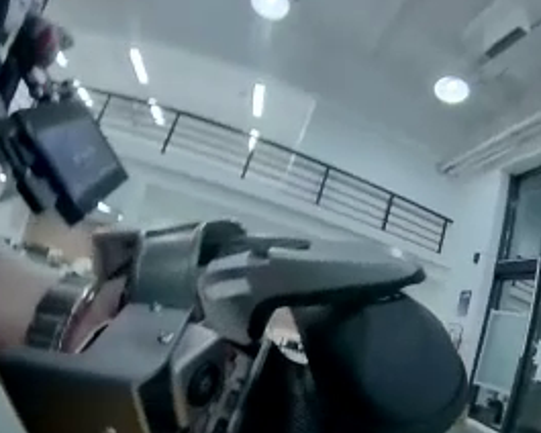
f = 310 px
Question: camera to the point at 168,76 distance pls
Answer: 236.3 in, roughly.

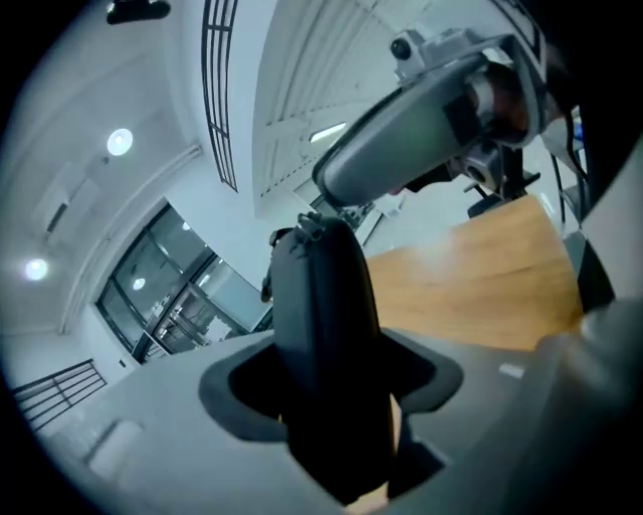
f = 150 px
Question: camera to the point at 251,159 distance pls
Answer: 62.1 in, roughly.

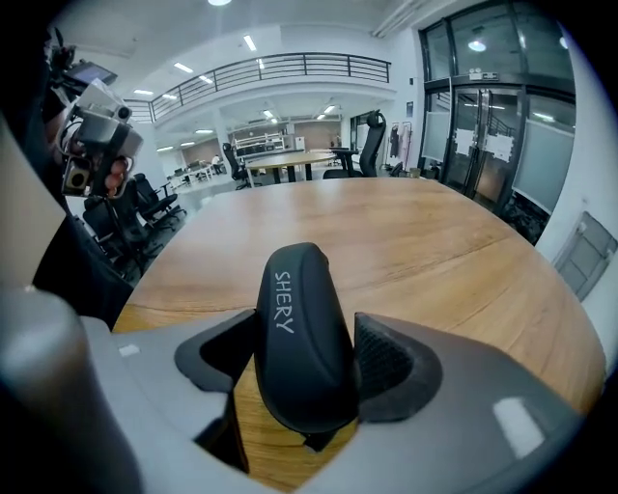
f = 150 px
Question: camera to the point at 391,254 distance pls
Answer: 7.4 in, roughly.

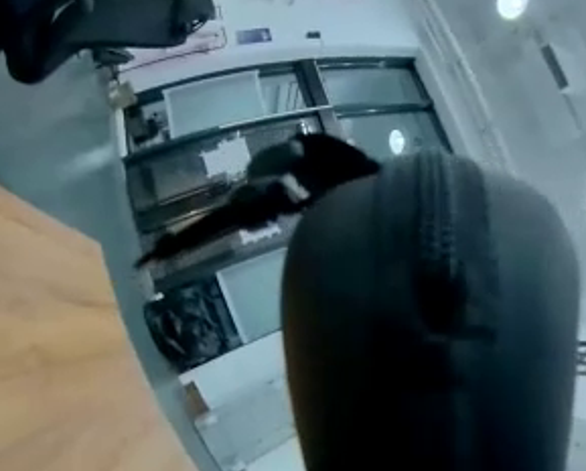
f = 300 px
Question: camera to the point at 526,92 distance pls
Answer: 135.6 in, roughly.

